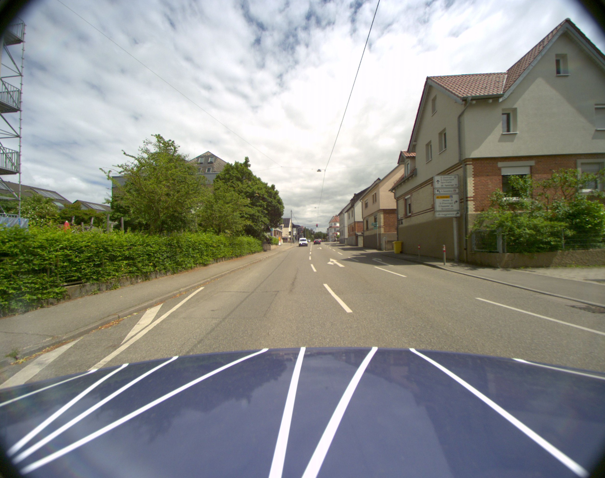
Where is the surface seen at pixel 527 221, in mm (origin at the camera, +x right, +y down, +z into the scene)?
(9498, -840, 9000)

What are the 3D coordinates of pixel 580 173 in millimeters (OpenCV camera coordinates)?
(13669, -3325, 10479)

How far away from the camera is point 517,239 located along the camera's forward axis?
9.33m

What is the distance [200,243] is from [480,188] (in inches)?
574

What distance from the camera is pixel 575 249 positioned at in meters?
9.06

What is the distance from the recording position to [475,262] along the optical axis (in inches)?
407

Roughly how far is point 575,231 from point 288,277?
41.0 feet

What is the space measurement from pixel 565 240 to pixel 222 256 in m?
17.2

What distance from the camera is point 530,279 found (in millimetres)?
7085

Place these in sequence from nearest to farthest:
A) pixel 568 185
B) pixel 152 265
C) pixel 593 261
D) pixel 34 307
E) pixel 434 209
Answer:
pixel 34 307 < pixel 152 265 < pixel 593 261 < pixel 568 185 < pixel 434 209

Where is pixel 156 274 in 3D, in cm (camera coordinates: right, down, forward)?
(-559, 127, 808)

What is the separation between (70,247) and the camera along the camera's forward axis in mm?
5345

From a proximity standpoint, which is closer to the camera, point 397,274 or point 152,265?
point 152,265

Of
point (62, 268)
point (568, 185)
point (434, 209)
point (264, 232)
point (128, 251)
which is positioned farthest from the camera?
point (264, 232)

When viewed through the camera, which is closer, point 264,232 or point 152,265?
point 152,265

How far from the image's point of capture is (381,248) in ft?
80.5

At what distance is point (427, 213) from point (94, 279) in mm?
17191

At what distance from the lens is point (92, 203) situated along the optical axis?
180 ft

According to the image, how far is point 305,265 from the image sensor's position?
1275cm

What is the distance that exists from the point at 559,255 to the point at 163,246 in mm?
16445

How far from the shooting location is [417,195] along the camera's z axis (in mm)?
16044

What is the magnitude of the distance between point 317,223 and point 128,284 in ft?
204

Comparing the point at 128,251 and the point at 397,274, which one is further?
the point at 397,274
